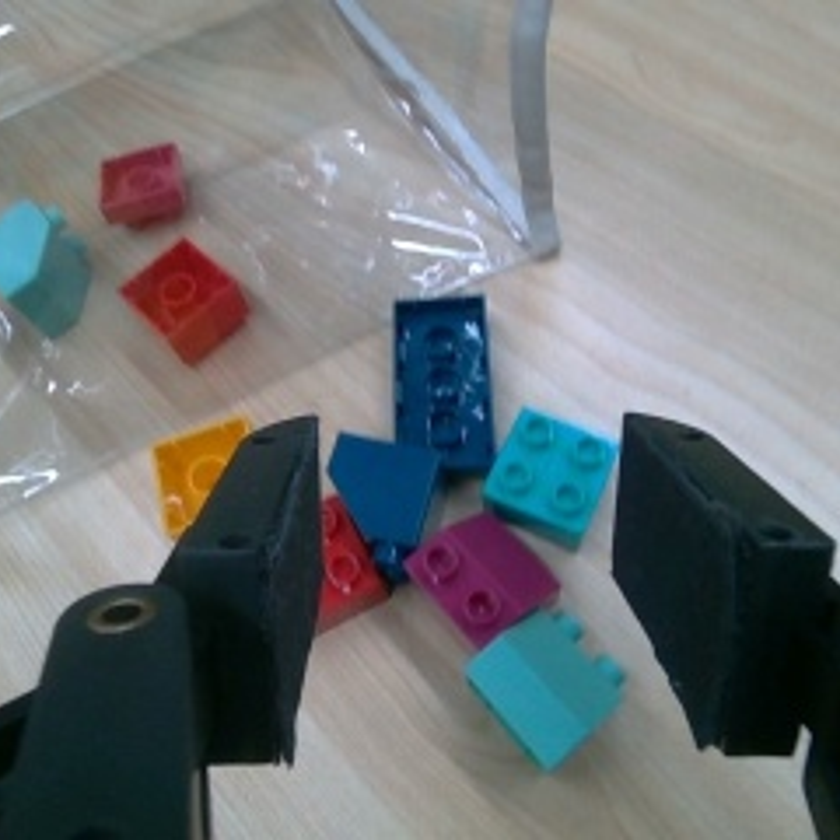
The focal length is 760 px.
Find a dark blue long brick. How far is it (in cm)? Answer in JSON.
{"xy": [439, 383], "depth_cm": 25.1}
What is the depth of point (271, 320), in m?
0.280
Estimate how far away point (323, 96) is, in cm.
32.8
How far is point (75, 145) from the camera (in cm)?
33.3
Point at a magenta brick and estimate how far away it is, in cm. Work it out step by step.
Location: (481, 579)
Opposite edges: (443, 531), (519, 617)
Apparent size = √((519 - 443)² + (617 - 531)²) = 115 px
Actual size ≈ 3.0 cm
Depth = focal length × actual size / apparent size = 760 × 3.0 / 115 = 19.8 cm
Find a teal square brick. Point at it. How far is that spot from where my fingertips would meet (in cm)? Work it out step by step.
Where the fingertips would meet: pixel (468, 464), depth ≈ 11.2 cm
Teal square brick: pixel (551, 474), depth ≈ 22.2 cm
Ahead = object depth - fingertip depth = 22.2 - 11.2 = 11.0 cm
Right of the fingertips ≈ 3.3 cm
Down from the fingertips ≈ 0.9 cm
Distance = √(ahead² + right² + down²) = √(11.0² + 3.3² + 0.9²) = 11.5 cm
